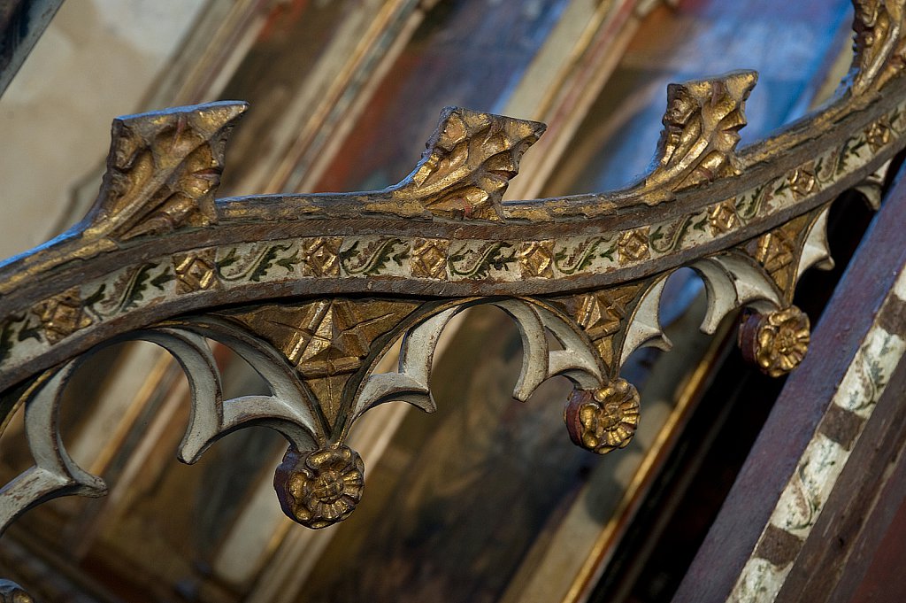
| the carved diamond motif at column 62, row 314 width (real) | 0.030m |
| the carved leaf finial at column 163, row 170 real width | 0.095m |
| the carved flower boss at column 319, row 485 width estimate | 0.056m |
